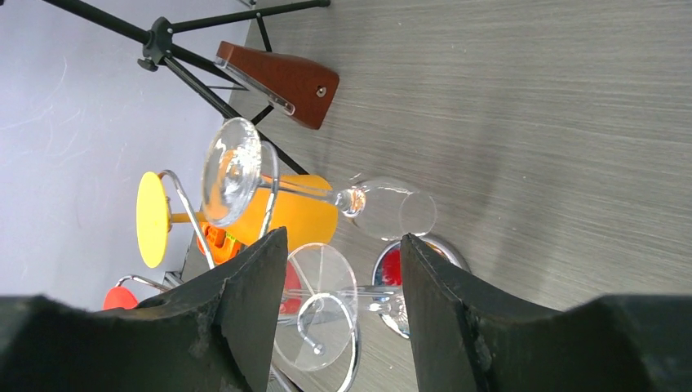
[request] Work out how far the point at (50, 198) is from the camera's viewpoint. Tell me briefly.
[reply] Close to 693 mm.
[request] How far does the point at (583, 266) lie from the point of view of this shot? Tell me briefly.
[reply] Close to 383 mm.
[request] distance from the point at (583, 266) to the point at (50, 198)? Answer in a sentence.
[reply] It comes to 908 mm.
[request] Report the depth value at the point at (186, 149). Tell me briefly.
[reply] Estimated at 867 mm.
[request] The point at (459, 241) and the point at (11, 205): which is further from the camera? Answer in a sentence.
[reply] The point at (11, 205) lies farther out.
